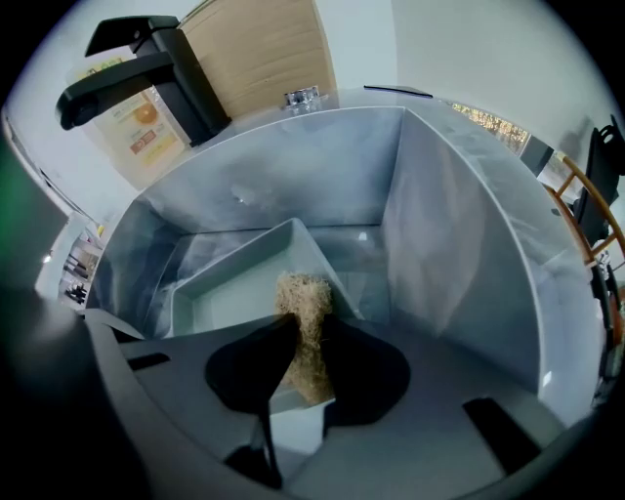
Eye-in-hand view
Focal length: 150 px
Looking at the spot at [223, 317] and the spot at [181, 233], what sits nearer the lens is the spot at [223, 317].
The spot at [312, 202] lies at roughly 156mm from the camera.
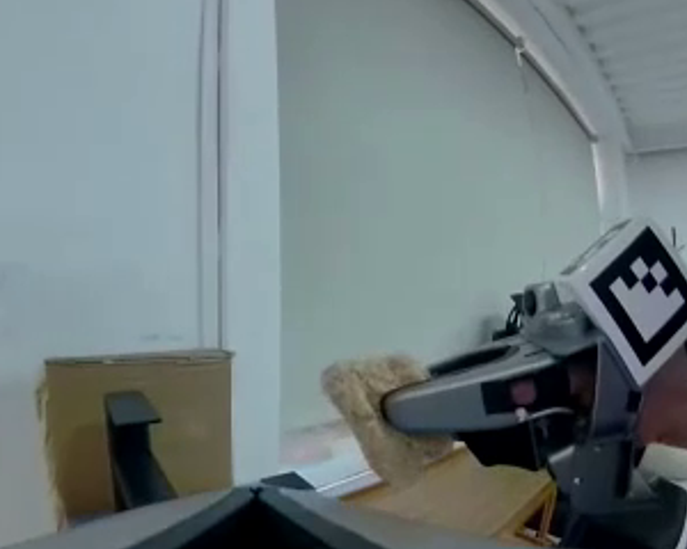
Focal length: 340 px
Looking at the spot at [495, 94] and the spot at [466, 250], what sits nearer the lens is the spot at [466, 250].
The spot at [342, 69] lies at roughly 948mm from the camera.
